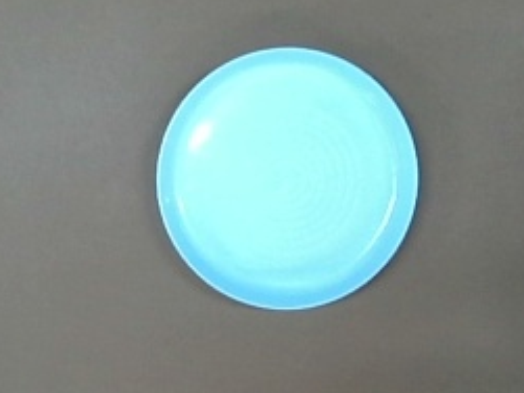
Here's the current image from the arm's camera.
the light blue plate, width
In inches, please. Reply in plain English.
About 7.3 in across.
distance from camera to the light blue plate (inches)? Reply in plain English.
About 23.2 in from the camera.
